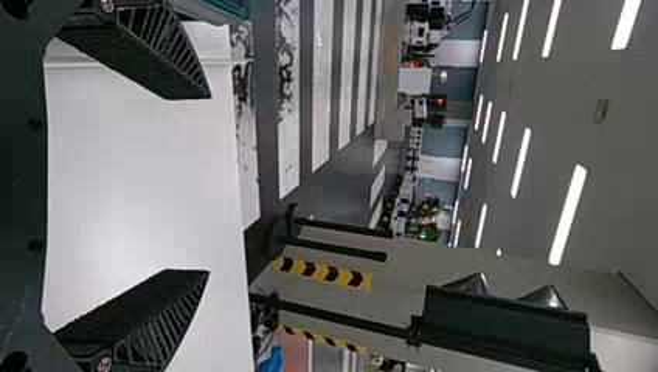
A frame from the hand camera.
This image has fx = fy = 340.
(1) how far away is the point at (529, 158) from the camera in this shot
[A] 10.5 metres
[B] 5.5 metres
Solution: [B]
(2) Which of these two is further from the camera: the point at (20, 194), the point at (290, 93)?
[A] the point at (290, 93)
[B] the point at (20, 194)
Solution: [A]
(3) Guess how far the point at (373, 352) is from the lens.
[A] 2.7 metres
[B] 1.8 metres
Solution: [A]
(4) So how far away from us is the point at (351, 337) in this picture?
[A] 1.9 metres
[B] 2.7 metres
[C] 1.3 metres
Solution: [B]
